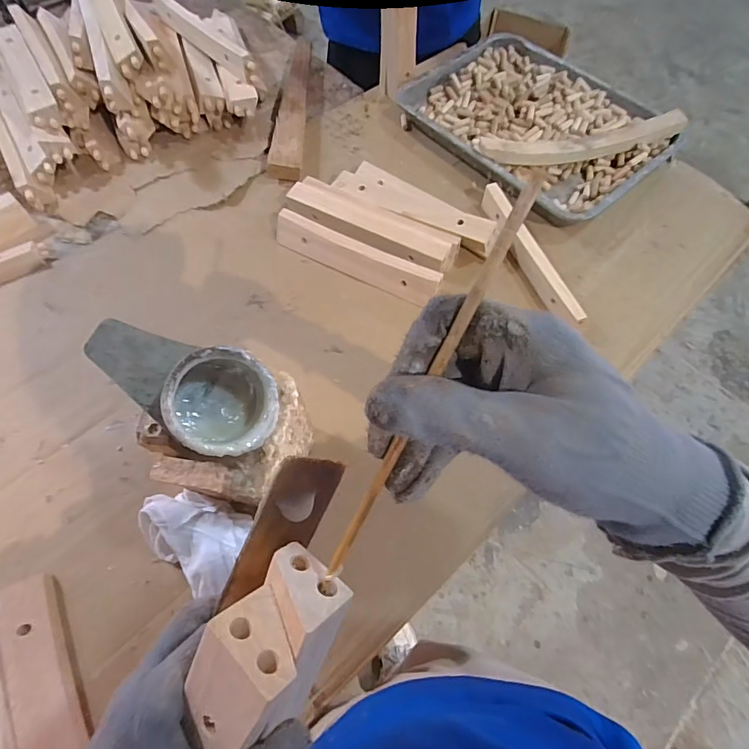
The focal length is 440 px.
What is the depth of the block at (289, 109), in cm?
76.6
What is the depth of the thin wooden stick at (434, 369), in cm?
17.3
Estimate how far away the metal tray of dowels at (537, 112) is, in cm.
72.8
